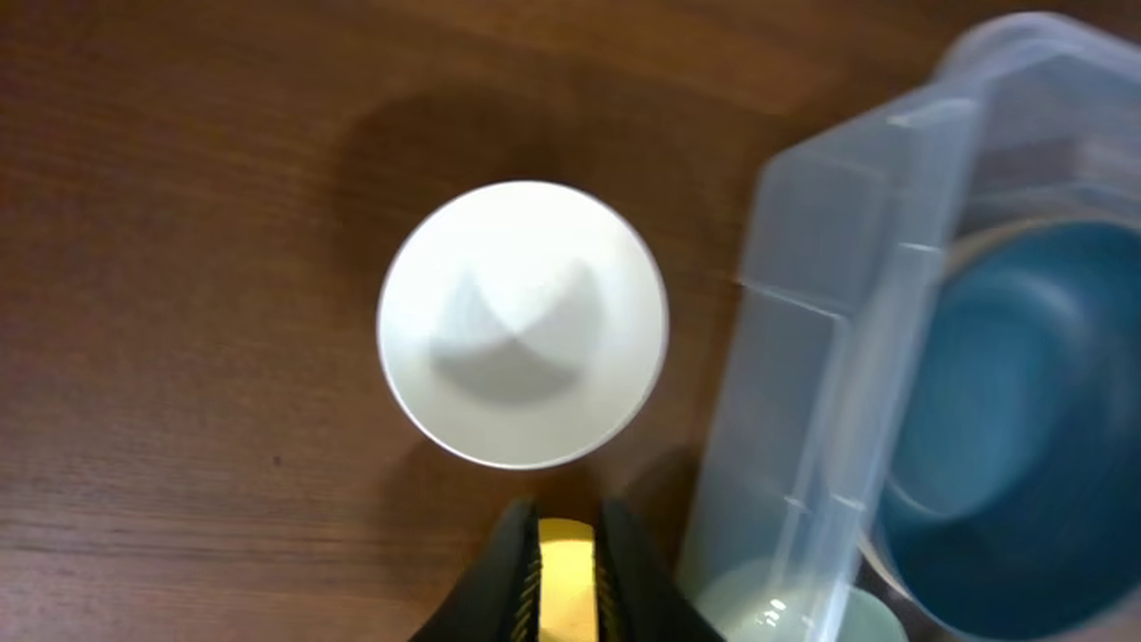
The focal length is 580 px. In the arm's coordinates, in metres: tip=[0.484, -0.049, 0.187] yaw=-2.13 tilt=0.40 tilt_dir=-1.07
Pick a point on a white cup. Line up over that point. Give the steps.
White cup: pixel (525, 314)
Where the gripper would land: (489, 347)
Error right in the picture: about 0.018 m
Error up in the picture: about 0.017 m
Picture right, in the arm's axes = (cos(yaw), sin(yaw)) = (cos(-2.13), sin(-2.13)) = (-0.531, -0.848)
Picture up, in the arm's axes = (-sin(yaw), cos(yaw)) = (0.848, -0.531)
Move = error right * picture right + error up * picture up = 0.018 * (-0.531, -0.848) + 0.017 * (0.848, -0.531) = (0.005, -0.024) m
Goal = tip + move = (0.484, -0.049) + (0.005, -0.024) = (0.489, -0.073) m
Distance to move = sqrt(0.005^2 + (-0.024)^2) = 0.025 m
Lined up before moving (within 0.02 m)? 0.025 >= 0.02, so no
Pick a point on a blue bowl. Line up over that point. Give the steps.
Blue bowl: pixel (1008, 523)
Where the gripper would land: (489, 347)
Error right in the picture: about 0.282 m
Error up in the picture: about -0.097 m
Picture right, in the arm's axes = (cos(yaw), sin(yaw)) = (cos(-2.13), sin(-2.13)) = (-0.531, -0.848)
Picture up, in the arm's axes = (-sin(yaw), cos(yaw)) = (0.848, -0.531)
Move = error right * picture right + error up * picture up = 0.282 * (-0.531, -0.848) + (-0.097) * (0.848, -0.531) = (-0.232, -0.188) m
Goal = tip + move = (0.484, -0.049) + (-0.232, -0.188) = (0.252, -0.237) m
Distance to move = sqrt((-0.232)^2 + (-0.188)^2) = 0.299 m
Lined up before moving (within 0.02 m)? 0.299 >= 0.02, so no
